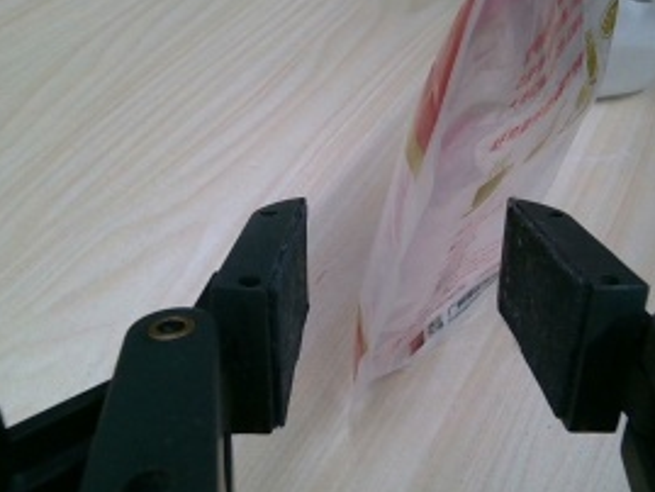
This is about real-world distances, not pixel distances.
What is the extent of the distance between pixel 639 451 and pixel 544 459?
0.447 ft

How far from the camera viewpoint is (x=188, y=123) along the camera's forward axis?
0.27 m

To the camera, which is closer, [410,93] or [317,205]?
[317,205]

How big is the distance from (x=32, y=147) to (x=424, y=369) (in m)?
0.21

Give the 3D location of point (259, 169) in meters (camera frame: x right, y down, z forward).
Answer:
(-0.032, -0.037, 0.256)

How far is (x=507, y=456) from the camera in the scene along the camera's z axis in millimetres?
189

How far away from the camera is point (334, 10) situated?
328 millimetres

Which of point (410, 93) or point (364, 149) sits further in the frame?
point (410, 93)

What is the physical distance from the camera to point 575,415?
8.0 cm

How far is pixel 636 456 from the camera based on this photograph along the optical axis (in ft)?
0.22

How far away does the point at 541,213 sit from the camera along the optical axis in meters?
0.10

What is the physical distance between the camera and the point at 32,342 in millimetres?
206

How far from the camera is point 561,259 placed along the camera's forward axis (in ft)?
0.27

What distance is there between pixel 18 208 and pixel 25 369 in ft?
0.25

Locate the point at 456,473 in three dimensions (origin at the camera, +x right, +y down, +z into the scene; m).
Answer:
(0.046, 0.081, 0.185)

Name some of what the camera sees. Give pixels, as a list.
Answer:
- pouch (490, 135)

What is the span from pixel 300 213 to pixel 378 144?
0.17m

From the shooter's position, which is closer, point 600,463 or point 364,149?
point 600,463
